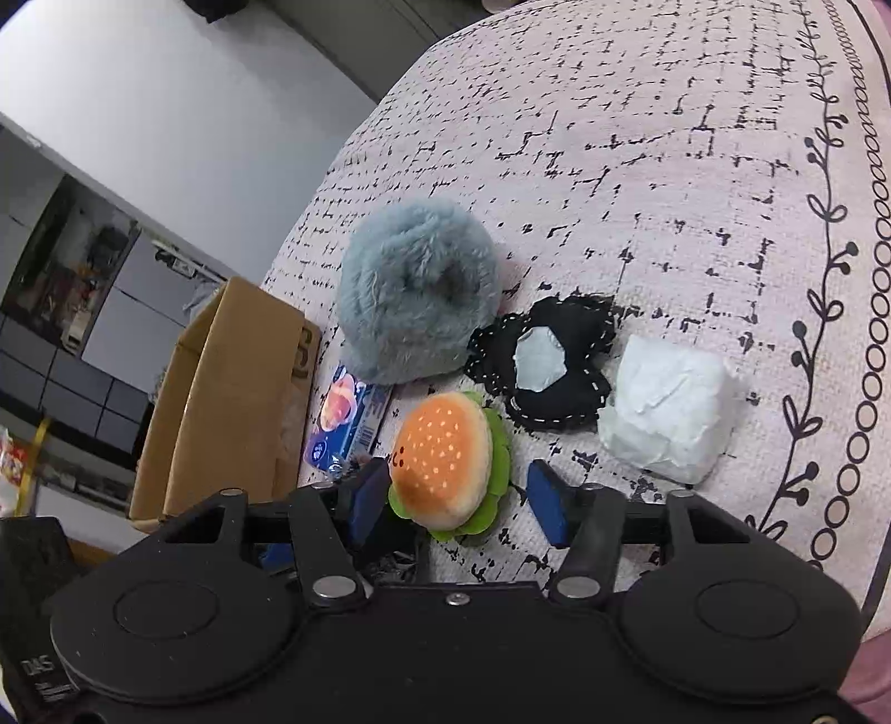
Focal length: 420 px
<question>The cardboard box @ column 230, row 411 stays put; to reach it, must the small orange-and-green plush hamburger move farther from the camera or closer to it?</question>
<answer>farther</answer>
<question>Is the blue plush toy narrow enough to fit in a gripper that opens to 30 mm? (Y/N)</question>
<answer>N</answer>
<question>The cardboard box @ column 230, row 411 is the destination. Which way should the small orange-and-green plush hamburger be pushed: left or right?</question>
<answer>left</answer>
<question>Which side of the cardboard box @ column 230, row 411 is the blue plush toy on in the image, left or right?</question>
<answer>right</answer>
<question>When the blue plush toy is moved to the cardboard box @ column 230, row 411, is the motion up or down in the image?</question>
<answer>down</answer>
